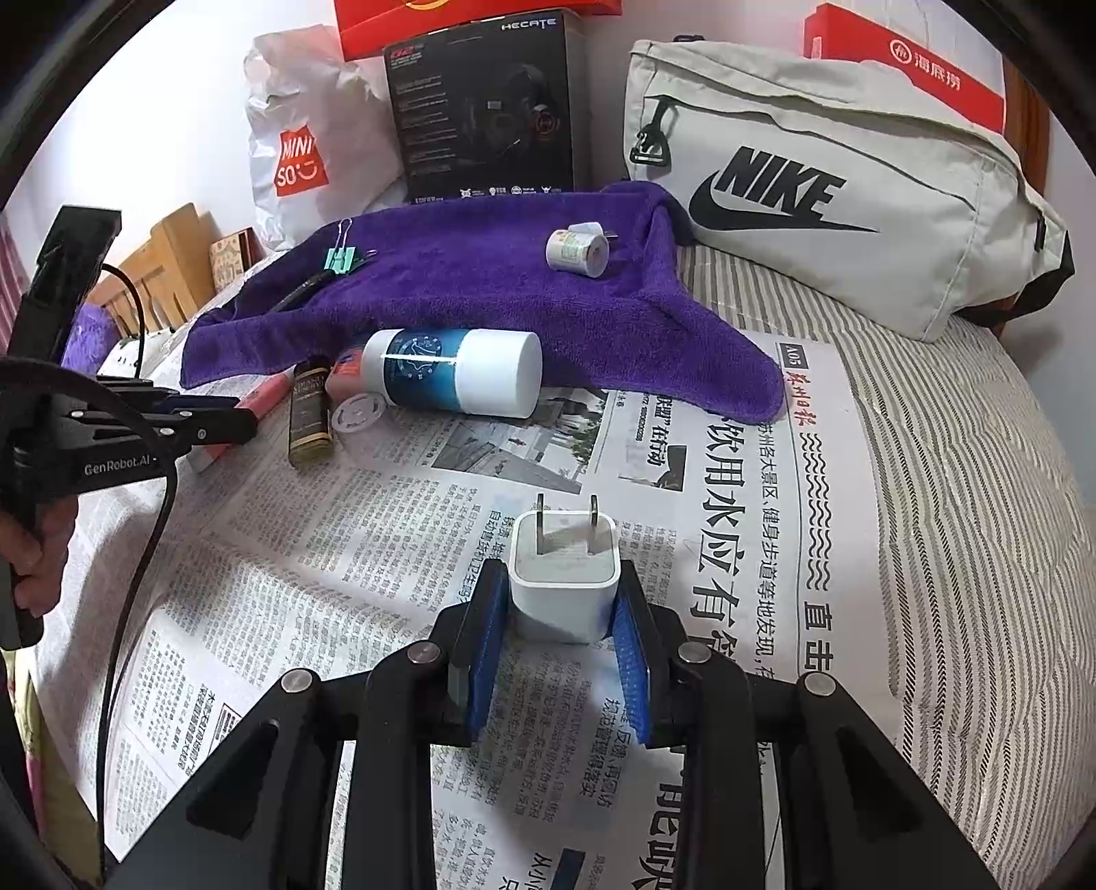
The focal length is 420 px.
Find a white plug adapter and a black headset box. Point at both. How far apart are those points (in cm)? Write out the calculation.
White plug adapter: pixel (564, 579), depth ≈ 9.9 cm
Black headset box: pixel (480, 110), depth ≈ 31.9 cm
Offset in the image plane ≈ 40.8 cm
Depth offset = 31.9 − 9.9 = 22.0 cm
Distance = √(offset in the image plane² + depth offset²) = √(40.8² + 22.0²) = 46.4 cm
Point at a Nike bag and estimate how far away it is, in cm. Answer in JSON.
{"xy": [836, 185], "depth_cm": 18.5}
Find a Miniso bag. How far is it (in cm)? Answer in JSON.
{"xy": [302, 151], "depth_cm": 30.3}
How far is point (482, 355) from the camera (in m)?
0.15
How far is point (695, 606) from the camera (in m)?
0.12
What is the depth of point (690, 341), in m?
0.16
